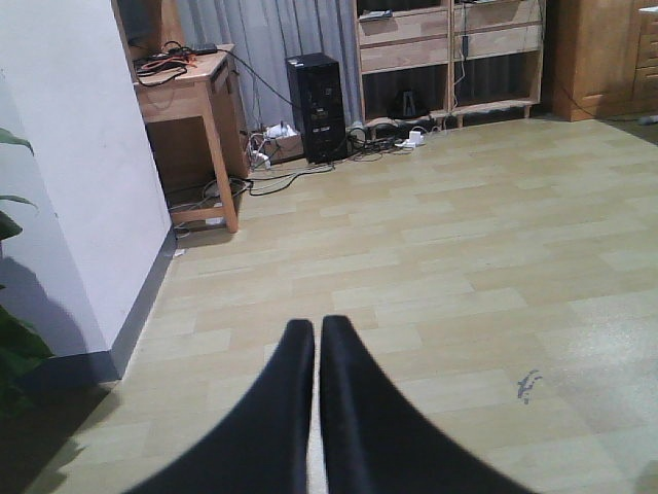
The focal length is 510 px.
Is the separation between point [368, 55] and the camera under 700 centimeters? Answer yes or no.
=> yes
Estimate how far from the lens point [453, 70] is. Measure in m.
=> 3.385 meters
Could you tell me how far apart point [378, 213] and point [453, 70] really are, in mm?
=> 1680 millimeters
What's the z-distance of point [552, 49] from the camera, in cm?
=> 343.1 centimeters
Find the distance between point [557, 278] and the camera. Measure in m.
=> 1.570 meters
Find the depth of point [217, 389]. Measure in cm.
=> 132.6 centimeters
